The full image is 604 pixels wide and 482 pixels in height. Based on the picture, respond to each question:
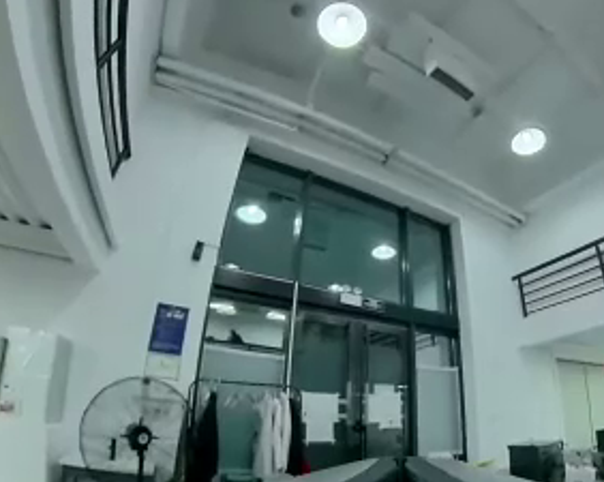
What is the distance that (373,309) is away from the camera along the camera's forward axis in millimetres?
4342

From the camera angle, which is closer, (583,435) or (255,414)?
(255,414)

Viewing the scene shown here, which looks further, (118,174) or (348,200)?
(348,200)

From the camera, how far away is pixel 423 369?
13.818ft

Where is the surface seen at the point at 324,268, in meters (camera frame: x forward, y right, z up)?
(4.533, 0.302, -0.380)

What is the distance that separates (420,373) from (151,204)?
13.400 ft

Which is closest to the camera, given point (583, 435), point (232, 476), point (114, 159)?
point (232, 476)

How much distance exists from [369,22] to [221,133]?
2.54 meters

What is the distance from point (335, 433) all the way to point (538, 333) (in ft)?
12.91

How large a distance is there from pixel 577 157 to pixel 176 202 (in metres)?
6.79

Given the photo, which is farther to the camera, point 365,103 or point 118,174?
point 365,103

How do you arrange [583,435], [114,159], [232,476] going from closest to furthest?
[232,476], [114,159], [583,435]

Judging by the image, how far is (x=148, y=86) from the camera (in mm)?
4138

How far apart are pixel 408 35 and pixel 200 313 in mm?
4130

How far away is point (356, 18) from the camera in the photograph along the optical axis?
349.8 centimetres

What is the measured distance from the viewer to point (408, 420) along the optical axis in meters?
3.78

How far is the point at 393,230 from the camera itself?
5320 mm

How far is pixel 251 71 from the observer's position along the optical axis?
5102 millimetres

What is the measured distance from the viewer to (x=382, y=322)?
14.319 feet

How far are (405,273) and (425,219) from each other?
4.290 feet

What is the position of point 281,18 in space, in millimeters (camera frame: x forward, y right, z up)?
(4420, -424, 3131)

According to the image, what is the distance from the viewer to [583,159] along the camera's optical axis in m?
4.88

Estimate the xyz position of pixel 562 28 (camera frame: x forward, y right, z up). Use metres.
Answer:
(3.454, 3.421, 3.332)
